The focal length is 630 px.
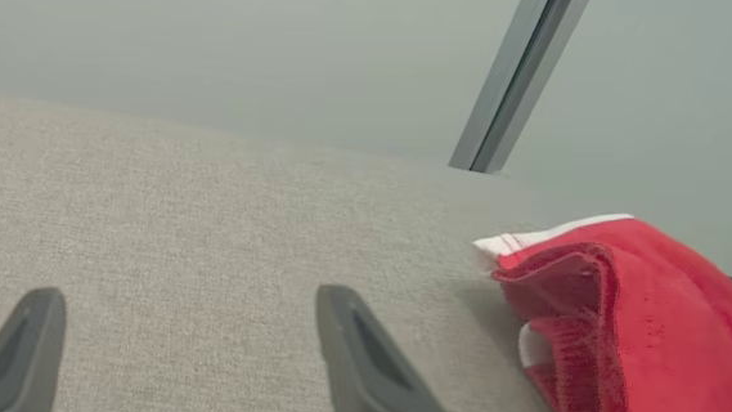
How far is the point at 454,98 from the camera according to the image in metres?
0.745

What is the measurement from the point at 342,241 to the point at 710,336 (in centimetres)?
15.0

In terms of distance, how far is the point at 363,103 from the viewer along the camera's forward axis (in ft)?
2.370

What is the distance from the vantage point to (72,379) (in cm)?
19.5

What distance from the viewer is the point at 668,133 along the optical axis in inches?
32.73

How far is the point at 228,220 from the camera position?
0.305 metres

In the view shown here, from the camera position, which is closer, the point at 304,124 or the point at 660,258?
the point at 660,258

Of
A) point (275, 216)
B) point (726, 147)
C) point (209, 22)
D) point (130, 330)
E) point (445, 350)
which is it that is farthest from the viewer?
point (726, 147)

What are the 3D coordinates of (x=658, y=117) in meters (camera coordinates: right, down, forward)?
(0.318, -0.096, 0.818)

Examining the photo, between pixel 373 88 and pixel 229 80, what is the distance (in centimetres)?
15.5

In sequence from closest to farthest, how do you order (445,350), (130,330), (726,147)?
(130,330), (445,350), (726,147)

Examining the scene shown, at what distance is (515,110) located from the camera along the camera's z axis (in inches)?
30.85

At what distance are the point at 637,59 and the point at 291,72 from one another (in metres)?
0.372

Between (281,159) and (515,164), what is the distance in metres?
0.471

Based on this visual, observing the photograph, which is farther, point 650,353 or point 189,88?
point 189,88

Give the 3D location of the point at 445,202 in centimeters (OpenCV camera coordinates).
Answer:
(4.4, -0.1, 39.6)

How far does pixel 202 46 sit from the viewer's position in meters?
0.652

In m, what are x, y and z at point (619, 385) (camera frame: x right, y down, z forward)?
(0.078, 0.057, 0.220)

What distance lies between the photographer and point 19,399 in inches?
2.72

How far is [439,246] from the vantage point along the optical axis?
0.343 metres

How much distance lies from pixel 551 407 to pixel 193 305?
0.142m

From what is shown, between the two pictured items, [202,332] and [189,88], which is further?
[189,88]

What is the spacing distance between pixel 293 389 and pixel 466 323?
9.5 centimetres
